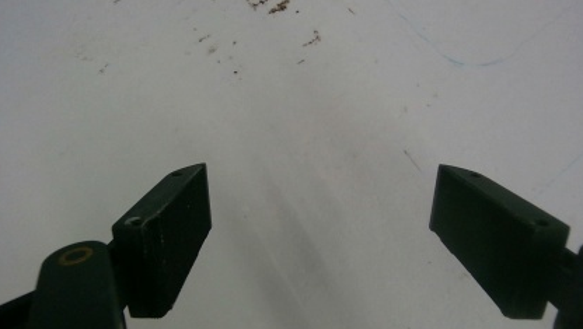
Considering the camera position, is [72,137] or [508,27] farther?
[508,27]

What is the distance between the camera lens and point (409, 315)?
153 millimetres

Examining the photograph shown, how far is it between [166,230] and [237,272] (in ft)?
0.310

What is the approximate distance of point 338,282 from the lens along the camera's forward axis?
0.157m

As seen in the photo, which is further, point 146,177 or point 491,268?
point 146,177

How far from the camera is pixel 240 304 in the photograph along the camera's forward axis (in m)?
0.154

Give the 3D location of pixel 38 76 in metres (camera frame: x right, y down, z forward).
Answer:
(-0.156, -0.055, 0.187)

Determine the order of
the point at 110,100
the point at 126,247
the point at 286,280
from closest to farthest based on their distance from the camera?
1. the point at 126,247
2. the point at 286,280
3. the point at 110,100

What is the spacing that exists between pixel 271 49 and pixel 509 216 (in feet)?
0.532

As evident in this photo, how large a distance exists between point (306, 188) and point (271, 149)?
1.19 inches

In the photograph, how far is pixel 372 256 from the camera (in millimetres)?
161

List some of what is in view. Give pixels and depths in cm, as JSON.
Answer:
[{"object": "stained sheet", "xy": [297, 102], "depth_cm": 18.4}]

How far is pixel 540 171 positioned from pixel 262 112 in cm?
16.4

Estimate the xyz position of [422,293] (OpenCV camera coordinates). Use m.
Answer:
(0.068, 0.066, 0.156)

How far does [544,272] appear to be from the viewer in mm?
68

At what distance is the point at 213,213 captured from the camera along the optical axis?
166mm

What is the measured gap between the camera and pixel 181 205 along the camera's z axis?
82mm

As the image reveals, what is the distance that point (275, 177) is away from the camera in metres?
0.172
